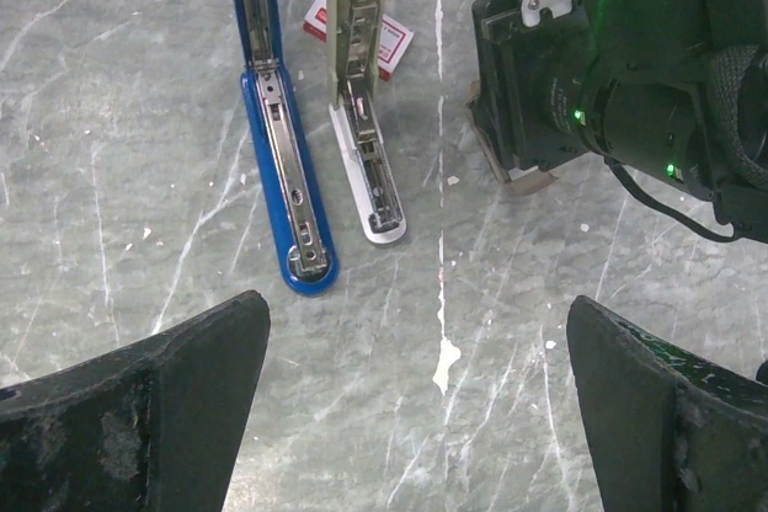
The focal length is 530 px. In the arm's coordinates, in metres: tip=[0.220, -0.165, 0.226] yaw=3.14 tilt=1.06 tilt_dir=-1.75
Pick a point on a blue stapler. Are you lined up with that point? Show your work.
Blue stapler: at (305, 250)
Where the gripper would land if it went straight down: (328, 313)
Error right in the image ≈ -0.018 m
Error up in the image ≈ 0.038 m
Image right, in the arm's axes = (cos(yaw), sin(yaw)) = (cos(3.14), sin(3.14)) = (-1.000, 0.002)
Image up, in the arm's axes = (-sin(yaw), cos(yaw)) = (-0.002, -1.000)
Move = error right × image right + error up × image up = -0.018 × (-1.000, 0.002) + 0.038 × (-0.002, -1.000) = (0.018, -0.038) m
Goal = tip + move = (0.220, -0.165) + (0.018, -0.038) = (0.238, -0.203) m
Length of the move = √(0.018² + (-0.038)²) = 0.042 m
Lined up (within 0.02 m)? 0.042 ≥ 0.02, so no
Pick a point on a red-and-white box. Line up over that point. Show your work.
Red-and-white box: at (396, 35)
Where the gripper would land if it went straight down: (328, 313)
Error right in the image ≈ 0.037 m
Error up in the image ≈ 0.194 m
Image right, in the arm's axes = (cos(yaw), sin(yaw)) = (cos(3.14), sin(3.14)) = (-1.000, 0.002)
Image up, in the arm's axes = (-sin(yaw), cos(yaw)) = (-0.002, -1.000)
Move = error right × image right + error up × image up = 0.037 × (-1.000, 0.002) + 0.194 × (-0.002, -1.000) = (-0.037, -0.194) m
Goal = tip + move = (0.220, -0.165) + (-0.037, -0.194) = (0.183, -0.359) m
Length of the move = √((-0.037)² + (-0.194)²) = 0.197 m
Lined up already (within 0.02 m)? 0.197 ≥ 0.02, so no
